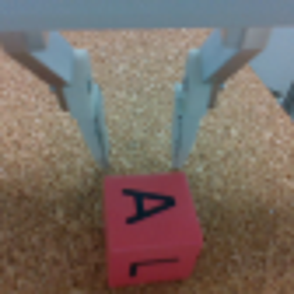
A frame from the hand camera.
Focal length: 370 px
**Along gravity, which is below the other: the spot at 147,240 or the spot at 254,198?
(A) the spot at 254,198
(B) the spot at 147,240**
A

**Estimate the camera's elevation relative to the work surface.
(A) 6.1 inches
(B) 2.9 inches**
A

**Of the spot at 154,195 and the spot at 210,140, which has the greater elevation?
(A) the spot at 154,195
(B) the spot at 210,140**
A

